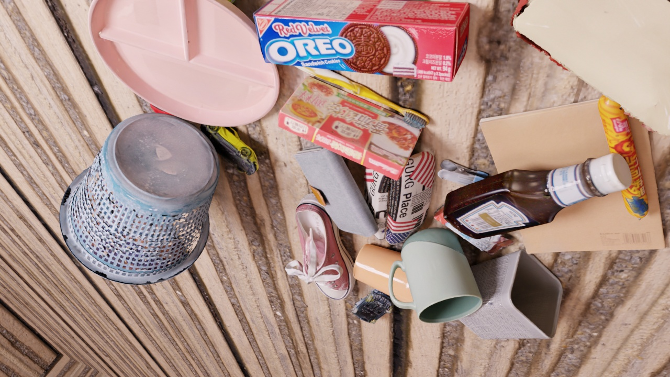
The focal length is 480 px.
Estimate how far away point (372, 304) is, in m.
0.856
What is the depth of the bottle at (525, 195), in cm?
51.6
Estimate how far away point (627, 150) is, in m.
0.455
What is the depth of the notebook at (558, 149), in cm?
52.8
